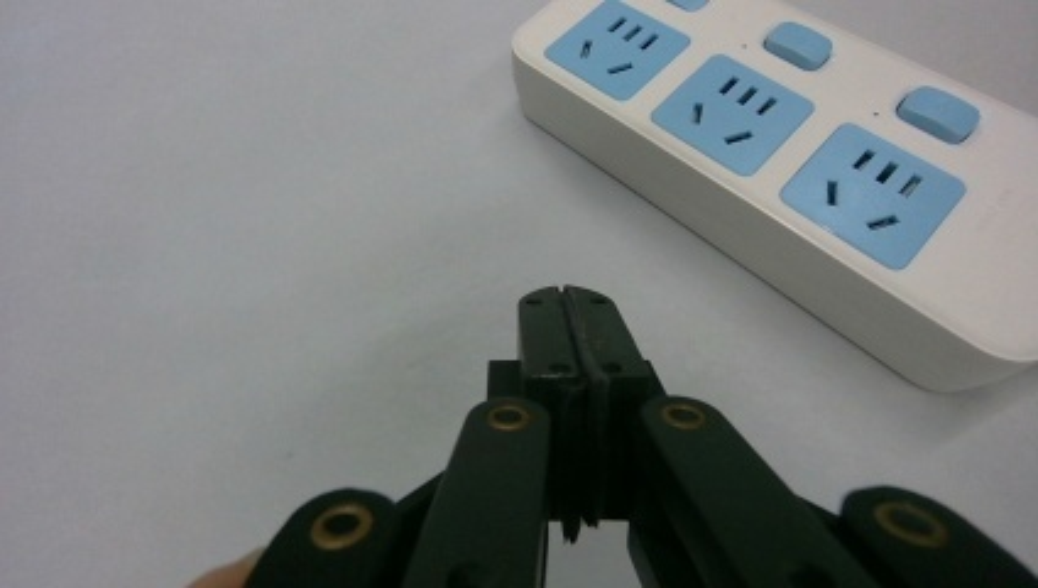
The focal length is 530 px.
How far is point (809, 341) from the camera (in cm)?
15.2
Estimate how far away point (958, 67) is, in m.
0.188
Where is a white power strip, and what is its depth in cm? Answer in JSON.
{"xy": [840, 165], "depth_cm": 14.1}
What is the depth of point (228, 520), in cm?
14.8
